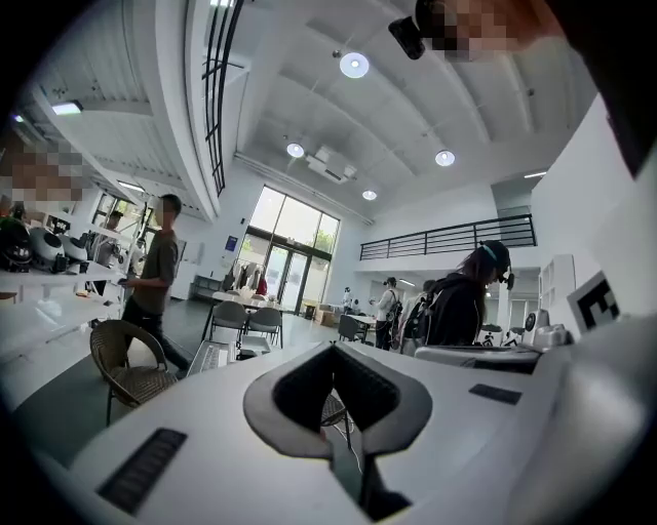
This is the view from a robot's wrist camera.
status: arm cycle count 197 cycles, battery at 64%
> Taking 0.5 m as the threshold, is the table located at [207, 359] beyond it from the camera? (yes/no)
Yes
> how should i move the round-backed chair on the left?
hold it firmly by the frame of its backrest and lift it rather than dragging it, after checking nobody is in the way.
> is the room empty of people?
no, there are several people standing around in it.
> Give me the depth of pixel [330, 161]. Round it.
Estimated at 4.2 m.
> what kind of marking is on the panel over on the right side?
it has a blocky black and white pattern, like a square marker tag.
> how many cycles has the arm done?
197 cycles
